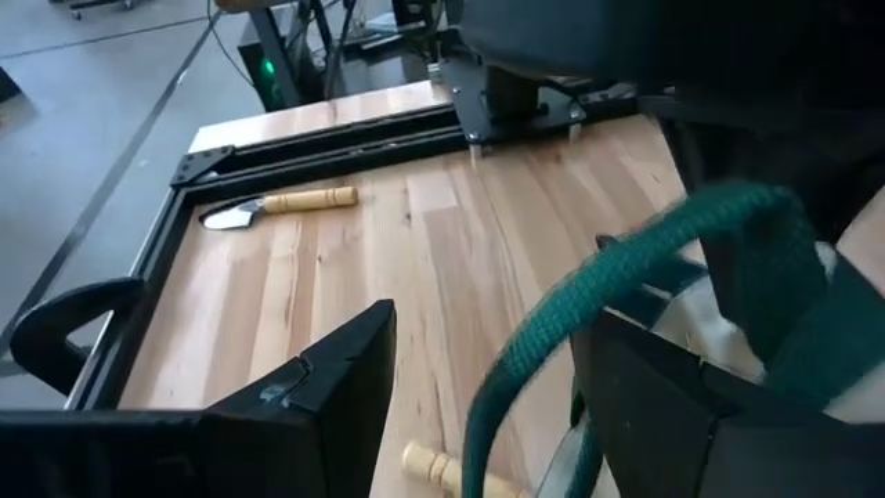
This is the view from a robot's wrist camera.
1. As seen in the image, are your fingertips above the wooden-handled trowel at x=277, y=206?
no
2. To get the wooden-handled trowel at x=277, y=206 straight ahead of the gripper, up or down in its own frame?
down
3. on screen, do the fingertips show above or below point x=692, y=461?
above
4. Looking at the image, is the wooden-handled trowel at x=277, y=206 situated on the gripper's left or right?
left
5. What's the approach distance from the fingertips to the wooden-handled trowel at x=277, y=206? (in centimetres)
34.2
